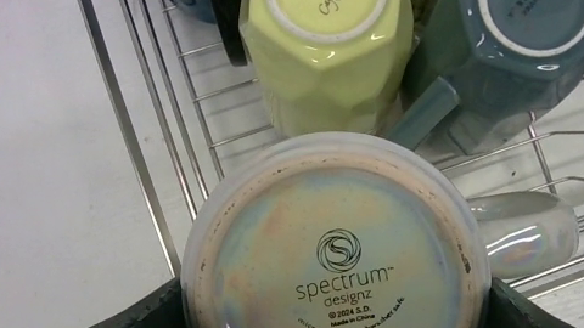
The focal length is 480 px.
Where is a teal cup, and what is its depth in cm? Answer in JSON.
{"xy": [515, 32], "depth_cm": 18.4}
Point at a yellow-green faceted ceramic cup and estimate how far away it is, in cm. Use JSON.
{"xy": [327, 16], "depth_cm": 18.3}
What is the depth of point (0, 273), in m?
0.297
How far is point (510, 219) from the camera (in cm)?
15.3
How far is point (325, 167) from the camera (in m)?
0.126
